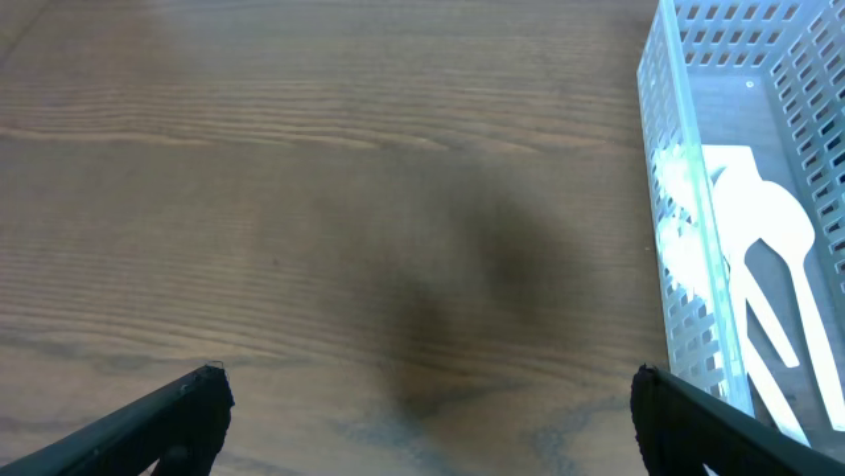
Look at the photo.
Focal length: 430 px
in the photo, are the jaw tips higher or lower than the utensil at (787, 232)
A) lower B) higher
A

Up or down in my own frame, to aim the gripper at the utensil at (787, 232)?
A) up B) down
B

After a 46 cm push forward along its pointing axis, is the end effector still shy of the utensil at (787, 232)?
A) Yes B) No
B

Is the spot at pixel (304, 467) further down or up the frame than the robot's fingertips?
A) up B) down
B

